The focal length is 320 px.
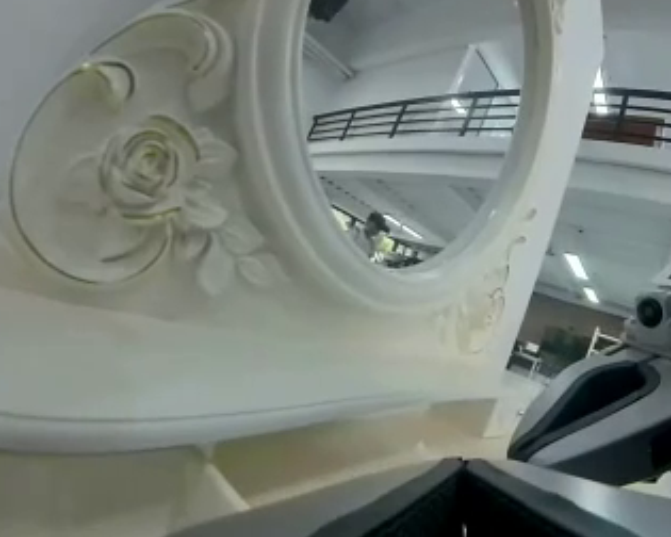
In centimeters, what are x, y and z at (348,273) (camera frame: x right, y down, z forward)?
(1.2, 0.5, 32.1)

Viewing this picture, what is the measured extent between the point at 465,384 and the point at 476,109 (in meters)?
4.414

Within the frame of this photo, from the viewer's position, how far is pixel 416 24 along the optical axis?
4.616 m

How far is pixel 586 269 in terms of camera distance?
360.9 cm

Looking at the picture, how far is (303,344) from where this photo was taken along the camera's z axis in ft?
1.060

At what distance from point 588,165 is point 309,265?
3.084 m

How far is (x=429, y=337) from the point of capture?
17.76 inches

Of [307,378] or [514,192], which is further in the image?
[514,192]

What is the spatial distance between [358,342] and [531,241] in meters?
0.457

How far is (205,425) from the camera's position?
5.50 inches

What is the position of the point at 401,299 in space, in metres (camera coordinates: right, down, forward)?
(0.076, 0.036, 0.376)

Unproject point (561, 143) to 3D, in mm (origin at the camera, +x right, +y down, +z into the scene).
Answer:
(507, -319, 617)

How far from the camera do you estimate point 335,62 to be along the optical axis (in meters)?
6.027

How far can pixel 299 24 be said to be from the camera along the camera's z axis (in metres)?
0.231

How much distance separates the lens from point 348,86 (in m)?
6.290

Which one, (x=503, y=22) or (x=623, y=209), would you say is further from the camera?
(x=503, y=22)

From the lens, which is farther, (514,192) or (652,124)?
(652,124)

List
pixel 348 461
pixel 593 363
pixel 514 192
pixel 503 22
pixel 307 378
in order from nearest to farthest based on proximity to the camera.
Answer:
1. pixel 593 363
2. pixel 307 378
3. pixel 348 461
4. pixel 514 192
5. pixel 503 22

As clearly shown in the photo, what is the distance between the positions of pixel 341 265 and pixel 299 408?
160 millimetres

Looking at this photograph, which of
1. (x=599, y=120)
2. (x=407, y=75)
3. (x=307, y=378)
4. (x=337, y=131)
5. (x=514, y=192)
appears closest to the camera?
(x=307, y=378)

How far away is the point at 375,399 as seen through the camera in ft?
0.747

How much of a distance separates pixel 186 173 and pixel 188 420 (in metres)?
0.157

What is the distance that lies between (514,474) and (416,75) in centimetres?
588.4
